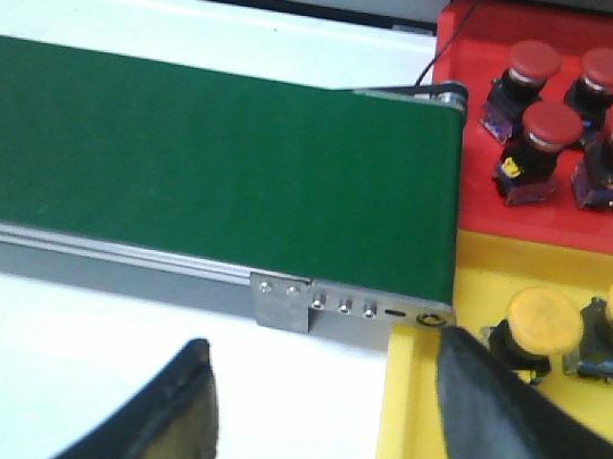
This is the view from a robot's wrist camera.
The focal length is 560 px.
Depth reading at the yellow tray at (415, 441)?
Options: 12.7 inches | 3.7 inches | 23.5 inches | 6.9 inches
=> 12.7 inches
What's the distance from my viewpoint to the red tray at (472, 32)?
Options: 20.2 inches | 49.9 inches | 31.8 inches
=> 20.2 inches
Which sits in front relative to the camera, the surface at (156, 425) or the surface at (561, 189)?
Options: the surface at (156, 425) | the surface at (561, 189)
=> the surface at (156, 425)
How far away from the viewer does the surface at (239, 245) sit?
Options: 22.7 inches | 41.5 inches | 12.4 inches
=> 12.4 inches
From the red tray at (472, 32), how far is the yellow tray at (415, 441)?
Options: 4.5 inches | 8.1 inches | 14.5 inches
=> 14.5 inches
I'd like the distance from the camera to the surface at (281, 168).
Options: 39.3 inches | 13.6 inches | 23.1 inches
=> 13.6 inches
